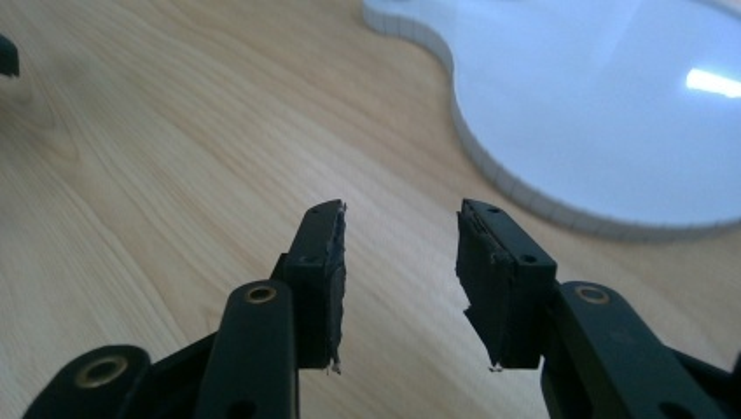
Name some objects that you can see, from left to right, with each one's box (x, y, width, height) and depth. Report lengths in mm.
1. black plastic part: [24, 346, 126, 73], 64 mm
2. black plastic part: [194, 281, 103, 138], 64 mm
3. black plastic part: [271, 201, 75, 171], 88 mm
4. white cutting board: [364, 0, 377, 239], 184 mm
5. black plastic part: [456, 199, 101, 169], 90 mm
6. black plastic part: [551, 283, 174, 136], 63 mm

